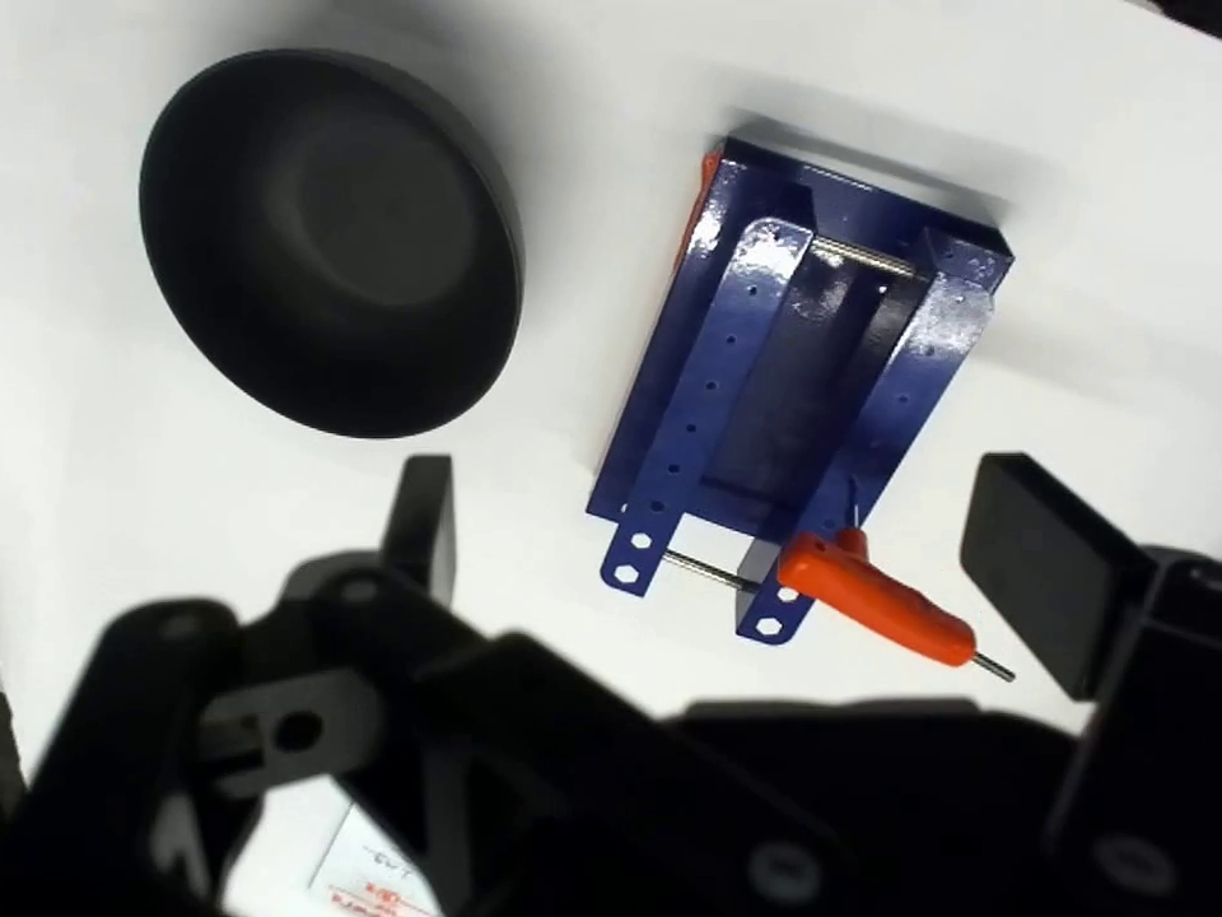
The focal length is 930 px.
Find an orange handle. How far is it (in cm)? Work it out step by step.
Location: (828, 571)
Opposite edges: (792, 543), (972, 634)
Size in pixels = sqrt((972 - 792)**2 + (634 - 543)**2) = 202 px
Physical size ~ 7.5 cm
Depth = focal length * physical size / size in pixels = 930 * 7.5 / 202 = 34.5 cm
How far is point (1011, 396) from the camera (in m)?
0.439
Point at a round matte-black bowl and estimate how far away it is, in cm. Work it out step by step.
Location: (325, 195)
Opposite edges: (145, 244), (517, 244)
Size in pixels = 517 - 145 = 372 px
Physical size ~ 16.3 cm
Depth = focal length * physical size / size in pixels = 930 * 16.3 / 372 = 40.8 cm
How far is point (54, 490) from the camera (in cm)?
61.5
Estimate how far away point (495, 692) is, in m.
0.087
